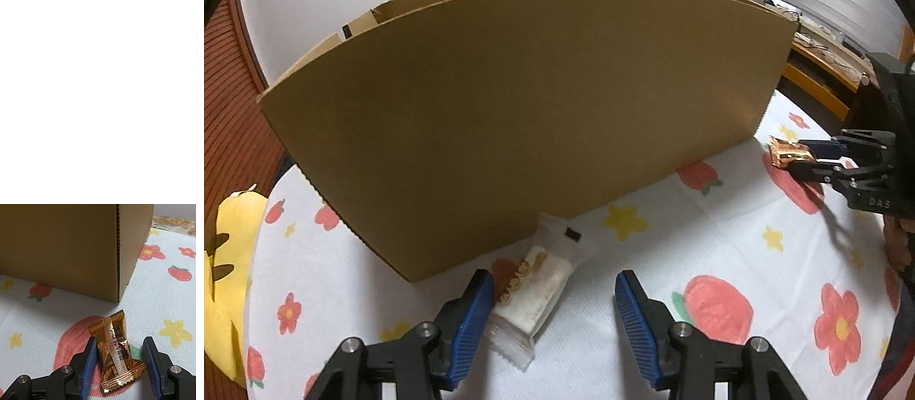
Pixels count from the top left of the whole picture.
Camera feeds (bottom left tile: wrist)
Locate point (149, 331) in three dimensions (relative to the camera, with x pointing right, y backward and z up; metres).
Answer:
(0.047, -0.129, -0.028)

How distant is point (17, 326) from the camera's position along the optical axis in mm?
152

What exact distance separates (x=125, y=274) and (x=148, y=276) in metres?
0.048

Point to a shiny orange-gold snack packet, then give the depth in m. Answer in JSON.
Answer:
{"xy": [116, 352], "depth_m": 0.104}

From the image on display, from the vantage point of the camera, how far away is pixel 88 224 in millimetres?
96

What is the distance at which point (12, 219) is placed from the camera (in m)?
0.115

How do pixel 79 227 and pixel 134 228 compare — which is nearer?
pixel 79 227

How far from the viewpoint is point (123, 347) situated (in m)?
0.106

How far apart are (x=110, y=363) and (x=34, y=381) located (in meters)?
0.055

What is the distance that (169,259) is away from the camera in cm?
19.9

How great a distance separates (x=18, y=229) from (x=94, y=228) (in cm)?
8.7

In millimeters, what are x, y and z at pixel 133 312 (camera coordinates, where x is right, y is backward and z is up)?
(36, -145, -11)

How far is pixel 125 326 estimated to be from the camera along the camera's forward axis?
12.7 centimetres

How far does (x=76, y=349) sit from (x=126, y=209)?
4.84 inches

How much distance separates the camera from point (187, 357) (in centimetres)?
10.6

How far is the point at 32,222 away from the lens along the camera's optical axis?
0.363ft

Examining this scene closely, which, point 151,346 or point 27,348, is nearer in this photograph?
point 151,346

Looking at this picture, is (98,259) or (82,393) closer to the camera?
(82,393)
